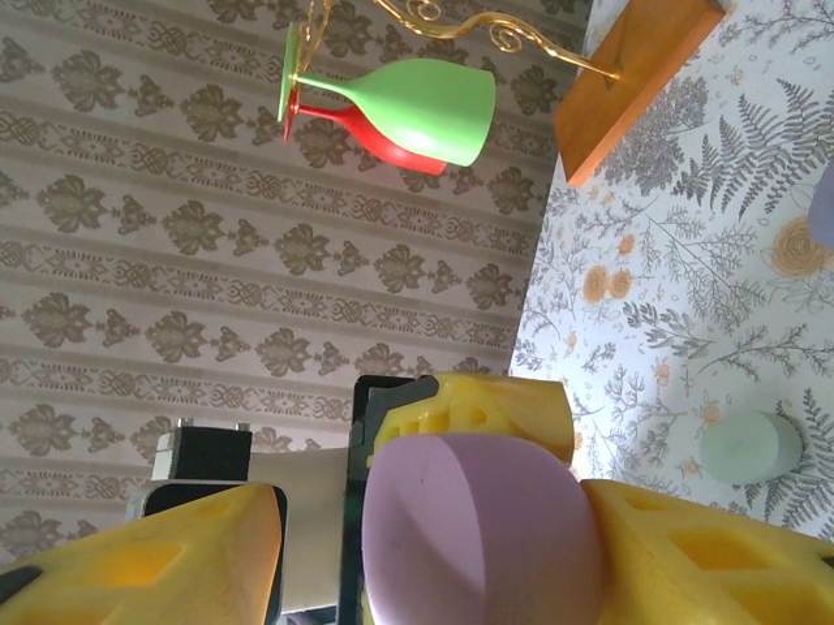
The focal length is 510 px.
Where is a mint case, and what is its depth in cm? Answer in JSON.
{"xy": [747, 447], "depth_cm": 31.2}
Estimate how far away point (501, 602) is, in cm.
6.9
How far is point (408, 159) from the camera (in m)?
0.539
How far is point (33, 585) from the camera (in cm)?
6.0
